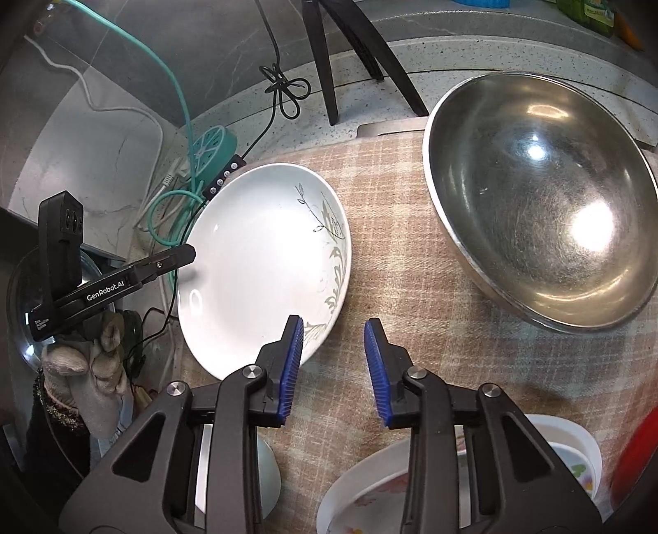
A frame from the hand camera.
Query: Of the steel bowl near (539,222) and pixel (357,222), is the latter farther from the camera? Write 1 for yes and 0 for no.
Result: 1
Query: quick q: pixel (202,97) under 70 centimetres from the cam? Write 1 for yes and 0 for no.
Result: 1
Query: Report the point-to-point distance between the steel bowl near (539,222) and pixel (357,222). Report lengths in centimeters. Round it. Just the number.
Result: 13
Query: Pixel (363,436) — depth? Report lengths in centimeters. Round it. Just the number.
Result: 14
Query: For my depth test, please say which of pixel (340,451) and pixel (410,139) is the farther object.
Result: pixel (410,139)
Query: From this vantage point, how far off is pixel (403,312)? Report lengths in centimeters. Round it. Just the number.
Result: 15
